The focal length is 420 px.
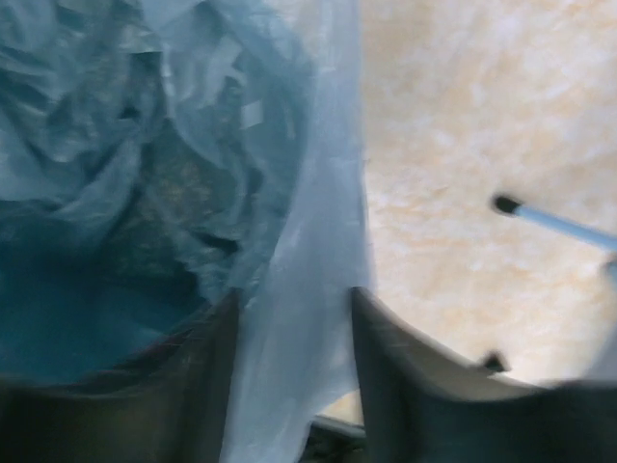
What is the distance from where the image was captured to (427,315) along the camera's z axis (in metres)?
0.496

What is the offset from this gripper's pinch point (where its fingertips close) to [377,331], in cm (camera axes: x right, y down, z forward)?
(2.2, 0.4, -4.4)

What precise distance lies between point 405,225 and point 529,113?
178mm

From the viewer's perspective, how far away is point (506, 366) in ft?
1.712

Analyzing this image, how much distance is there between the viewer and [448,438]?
0.174 feet

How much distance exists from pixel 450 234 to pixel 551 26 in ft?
0.779

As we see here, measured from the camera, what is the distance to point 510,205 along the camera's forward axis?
449 millimetres

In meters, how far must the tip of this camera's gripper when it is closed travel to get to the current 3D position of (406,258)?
0.347

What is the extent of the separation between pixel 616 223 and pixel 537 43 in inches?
9.06

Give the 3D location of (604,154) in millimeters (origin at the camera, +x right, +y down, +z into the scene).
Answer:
(333, -86, 466)

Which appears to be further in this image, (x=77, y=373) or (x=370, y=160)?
(x=370, y=160)

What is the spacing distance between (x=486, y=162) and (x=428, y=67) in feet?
0.397

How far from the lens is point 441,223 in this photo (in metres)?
0.469

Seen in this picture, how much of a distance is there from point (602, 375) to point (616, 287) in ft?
0.392

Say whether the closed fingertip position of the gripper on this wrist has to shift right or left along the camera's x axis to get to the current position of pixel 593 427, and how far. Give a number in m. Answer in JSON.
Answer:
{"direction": "right", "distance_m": 0.027}

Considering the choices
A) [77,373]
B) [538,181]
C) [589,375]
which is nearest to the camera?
[77,373]

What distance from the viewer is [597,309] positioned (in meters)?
0.513

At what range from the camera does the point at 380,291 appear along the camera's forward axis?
1.584 ft

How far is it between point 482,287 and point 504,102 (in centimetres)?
21.0

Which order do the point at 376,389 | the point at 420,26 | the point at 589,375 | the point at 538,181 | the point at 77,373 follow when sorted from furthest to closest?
1. the point at 589,375
2. the point at 538,181
3. the point at 420,26
4. the point at 77,373
5. the point at 376,389

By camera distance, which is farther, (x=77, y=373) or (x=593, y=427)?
(x=77, y=373)

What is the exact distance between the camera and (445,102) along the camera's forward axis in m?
0.437

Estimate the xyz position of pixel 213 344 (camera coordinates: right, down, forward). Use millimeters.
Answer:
(-23, 28, 101)

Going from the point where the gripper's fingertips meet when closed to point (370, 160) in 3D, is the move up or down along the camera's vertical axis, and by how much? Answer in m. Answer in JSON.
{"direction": "up", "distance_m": 0.097}

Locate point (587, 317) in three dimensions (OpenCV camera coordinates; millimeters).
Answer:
(347, 107, 515)

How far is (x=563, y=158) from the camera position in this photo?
1.520 ft
